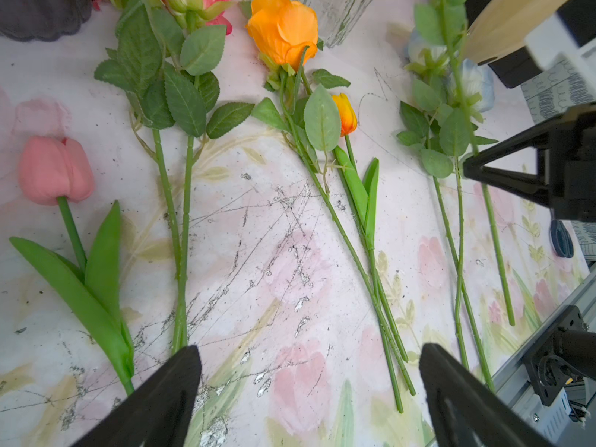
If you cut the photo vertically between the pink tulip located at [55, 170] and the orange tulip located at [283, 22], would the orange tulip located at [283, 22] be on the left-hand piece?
no

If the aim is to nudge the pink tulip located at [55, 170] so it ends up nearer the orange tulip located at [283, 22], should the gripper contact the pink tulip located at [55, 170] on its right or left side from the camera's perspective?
left

